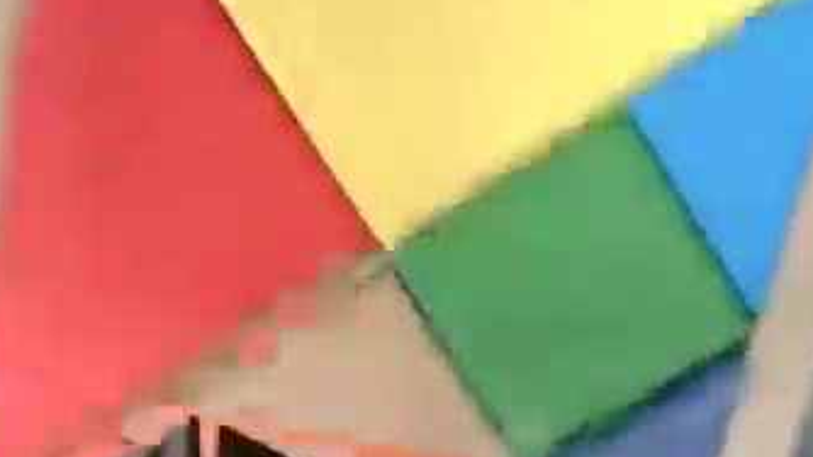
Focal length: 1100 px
> Approaching the green square seen at (573, 290) to sweep it over to the red triangle seen at (166, 195): come at it from the left or right, in camera terms?
(A) left
(B) right
(B)
> Would nudging the red triangle seen at (166, 195) leftward in the camera's view give it more room from the green square seen at (573, 290)?
(A) yes
(B) no
(A)
> Suppose the wrist-camera picture is spun 180 degrees. Of the red triangle seen at (166, 195) or the green square seen at (573, 290), which ends up closer to the image's bottom?
(A) the red triangle
(B) the green square
(A)
